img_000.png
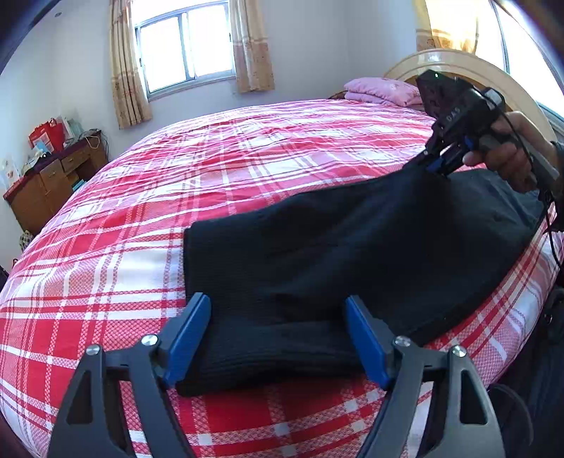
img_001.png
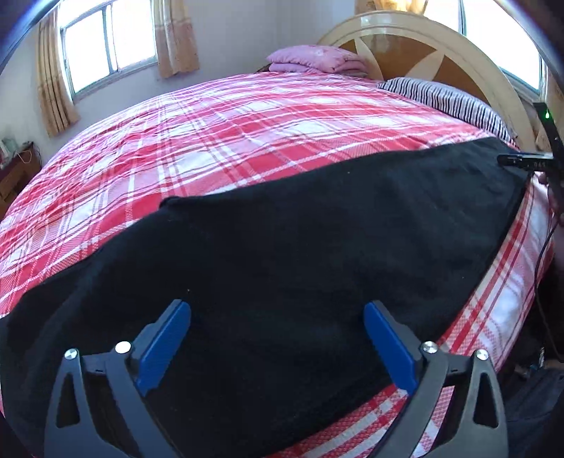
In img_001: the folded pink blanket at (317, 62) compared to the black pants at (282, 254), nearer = black pants
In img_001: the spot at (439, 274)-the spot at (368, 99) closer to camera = spot at (439, 274)
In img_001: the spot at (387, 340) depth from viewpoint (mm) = 77
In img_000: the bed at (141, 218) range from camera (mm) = 208
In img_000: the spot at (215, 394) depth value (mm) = 87
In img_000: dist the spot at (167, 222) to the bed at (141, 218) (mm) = 44
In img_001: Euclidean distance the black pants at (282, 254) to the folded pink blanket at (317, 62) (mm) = 1249
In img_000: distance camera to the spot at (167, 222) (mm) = 197
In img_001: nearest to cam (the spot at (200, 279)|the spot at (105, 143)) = spot at (200, 279)
